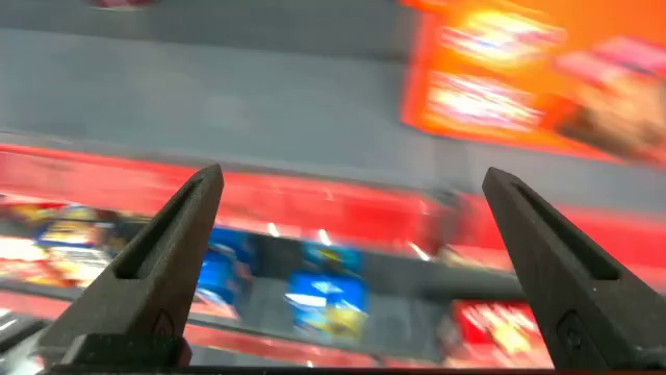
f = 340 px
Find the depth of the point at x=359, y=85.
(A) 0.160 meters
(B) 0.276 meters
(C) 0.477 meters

B

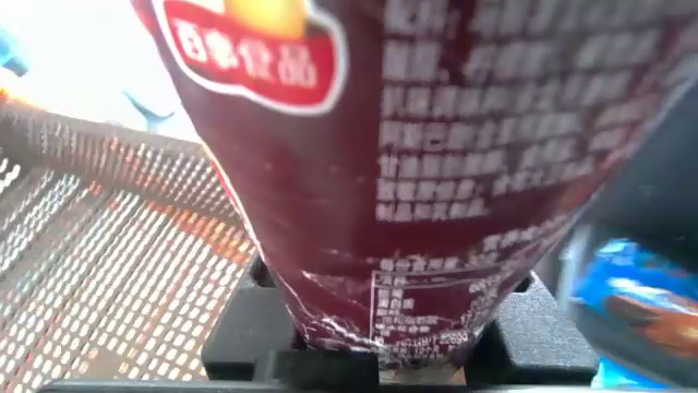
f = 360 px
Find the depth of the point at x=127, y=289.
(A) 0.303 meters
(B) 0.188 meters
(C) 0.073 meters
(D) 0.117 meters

A

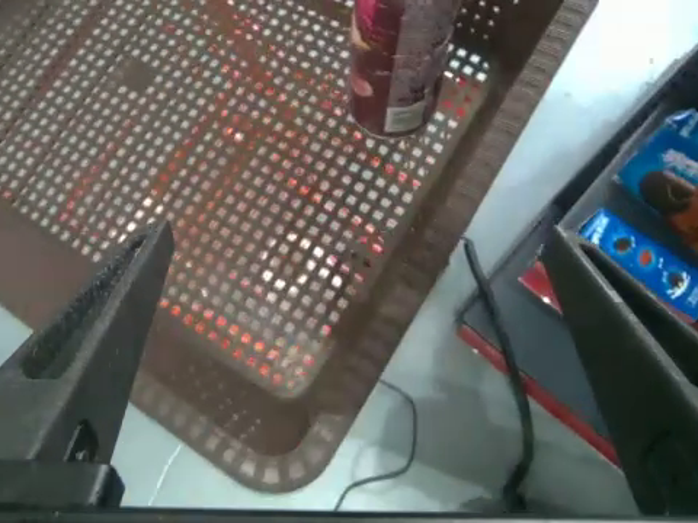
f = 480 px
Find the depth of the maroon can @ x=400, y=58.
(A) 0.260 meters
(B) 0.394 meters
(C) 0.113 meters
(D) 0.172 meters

A

